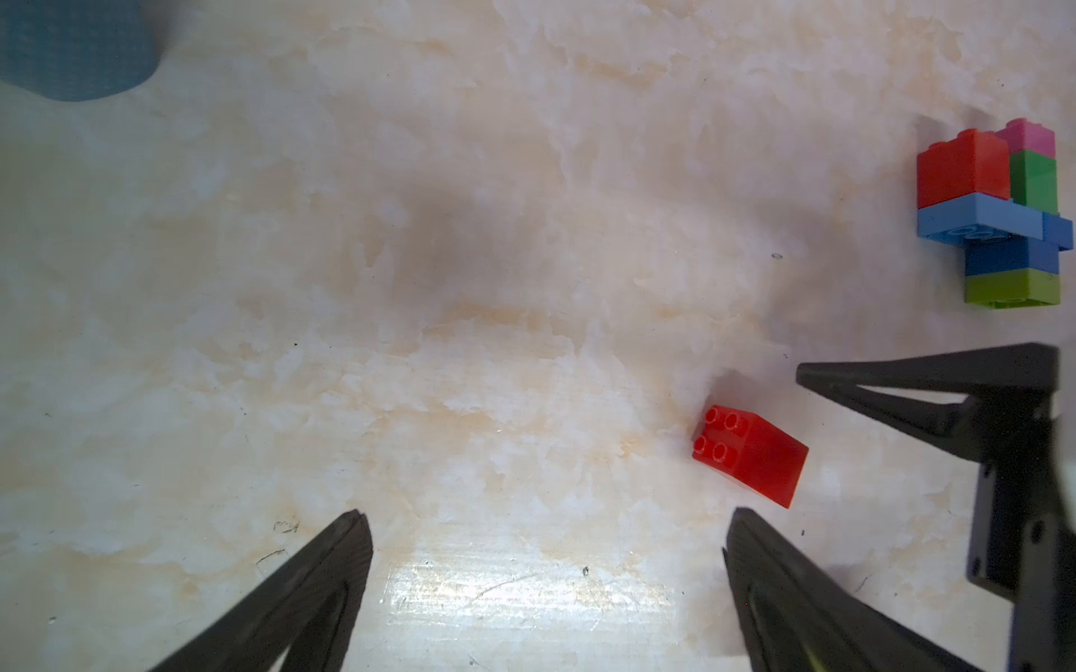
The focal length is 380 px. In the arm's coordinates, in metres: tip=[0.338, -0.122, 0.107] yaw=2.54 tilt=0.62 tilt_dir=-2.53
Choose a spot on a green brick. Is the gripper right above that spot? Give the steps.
Green brick: at (988, 288)
Where the gripper would land: (496, 450)
Gap right in the picture ~ 0.344 m
Gap up in the picture ~ 0.088 m
Picture right, in the arm's axes = (cos(yaw), sin(yaw)) = (cos(2.54), sin(2.54)) = (-0.824, 0.566)
Picture up, in the arm's axes = (-sin(yaw), cos(yaw)) = (-0.566, -0.824)
Move = gap right * picture right + gap up * picture up = 0.344 * (-0.824, 0.566) + 0.088 * (-0.566, -0.824) = (-0.333, 0.122) m
Target = tip + move = (0.338, -0.122) + (-0.333, 0.122) = (0.005, 0.000) m
Length of the move = sqrt((-0.333)**2 + 0.122**2) = 0.355 m
Lined up (within 0.02 m)? 0.355 >= 0.02, so no
